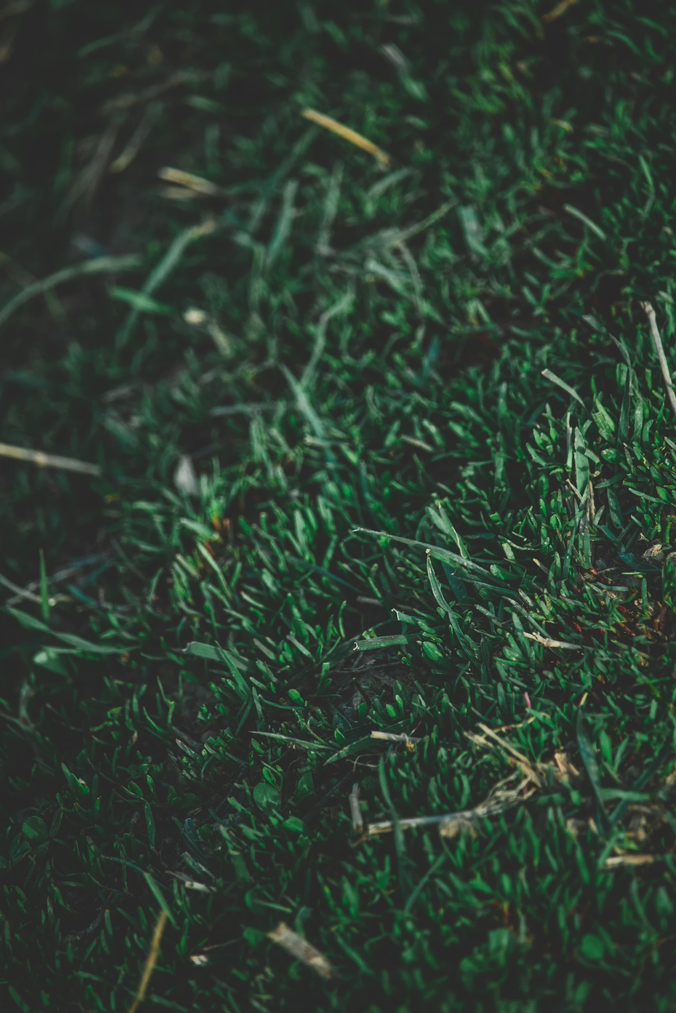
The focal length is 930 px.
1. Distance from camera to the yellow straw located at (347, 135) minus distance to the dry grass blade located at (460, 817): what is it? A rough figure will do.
Approximately 17 cm.
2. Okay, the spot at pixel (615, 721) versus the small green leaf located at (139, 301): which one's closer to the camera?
The spot at pixel (615, 721).
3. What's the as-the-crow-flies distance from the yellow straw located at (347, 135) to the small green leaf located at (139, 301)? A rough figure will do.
Approximately 14 cm.
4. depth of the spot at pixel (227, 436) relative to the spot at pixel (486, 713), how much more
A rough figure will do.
Approximately 12 cm.
